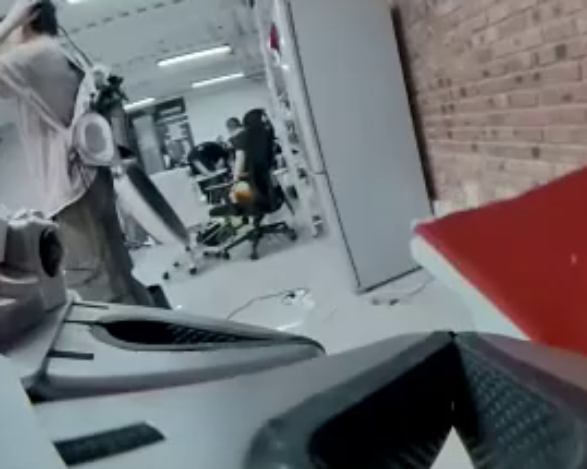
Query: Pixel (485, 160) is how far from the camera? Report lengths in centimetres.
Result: 109.1
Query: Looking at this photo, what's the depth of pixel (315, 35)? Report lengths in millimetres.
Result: 1393
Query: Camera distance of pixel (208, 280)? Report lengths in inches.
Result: 109.5
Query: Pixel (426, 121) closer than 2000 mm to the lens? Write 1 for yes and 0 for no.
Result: 1
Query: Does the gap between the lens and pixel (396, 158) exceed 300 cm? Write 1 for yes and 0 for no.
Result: 0
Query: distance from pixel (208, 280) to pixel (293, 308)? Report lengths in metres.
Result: 1.105
